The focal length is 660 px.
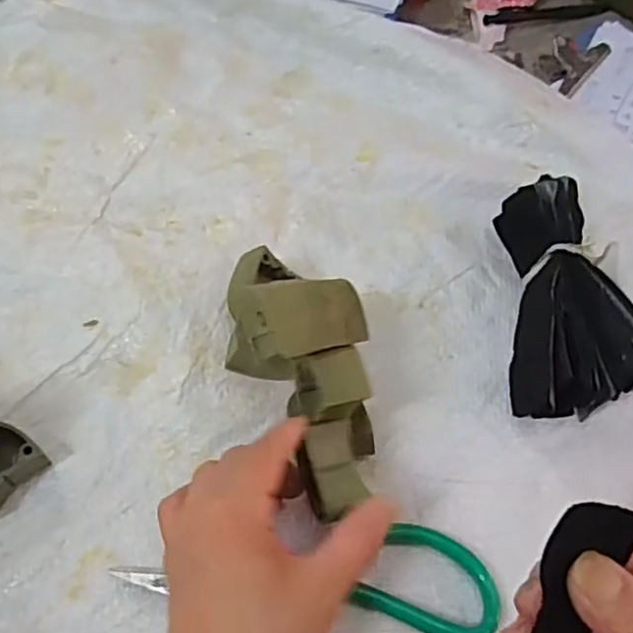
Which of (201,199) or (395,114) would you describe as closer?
(201,199)

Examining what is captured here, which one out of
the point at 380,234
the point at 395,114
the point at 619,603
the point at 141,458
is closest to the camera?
the point at 619,603

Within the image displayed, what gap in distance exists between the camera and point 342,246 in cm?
45.4

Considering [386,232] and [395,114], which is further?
[395,114]

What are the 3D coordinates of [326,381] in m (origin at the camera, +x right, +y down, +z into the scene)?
(0.005, 0.032, 0.326)

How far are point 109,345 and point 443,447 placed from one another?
21.0 centimetres

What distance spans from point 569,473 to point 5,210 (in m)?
0.402

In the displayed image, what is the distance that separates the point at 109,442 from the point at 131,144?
0.767 feet

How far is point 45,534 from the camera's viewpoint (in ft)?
1.140

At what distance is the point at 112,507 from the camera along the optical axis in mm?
357

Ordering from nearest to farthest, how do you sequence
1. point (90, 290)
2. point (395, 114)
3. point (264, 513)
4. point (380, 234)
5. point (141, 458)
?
point (264, 513), point (141, 458), point (90, 290), point (380, 234), point (395, 114)

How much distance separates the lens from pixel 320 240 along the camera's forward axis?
1.493 feet

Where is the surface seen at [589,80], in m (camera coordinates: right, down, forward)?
(0.223, -0.193, 0.550)

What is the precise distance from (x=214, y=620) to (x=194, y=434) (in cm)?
12.9

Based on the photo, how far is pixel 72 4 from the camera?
1.812 feet

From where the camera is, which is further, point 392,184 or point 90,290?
point 392,184

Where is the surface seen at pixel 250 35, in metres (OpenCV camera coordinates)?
(-0.055, -0.232, 0.548)

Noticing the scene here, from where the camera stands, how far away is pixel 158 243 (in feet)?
1.451

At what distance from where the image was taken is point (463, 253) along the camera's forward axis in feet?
1.493

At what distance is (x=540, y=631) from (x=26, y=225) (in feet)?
1.281

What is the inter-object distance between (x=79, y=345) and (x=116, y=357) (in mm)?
24

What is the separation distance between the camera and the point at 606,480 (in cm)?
37.7

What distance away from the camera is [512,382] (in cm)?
40.5
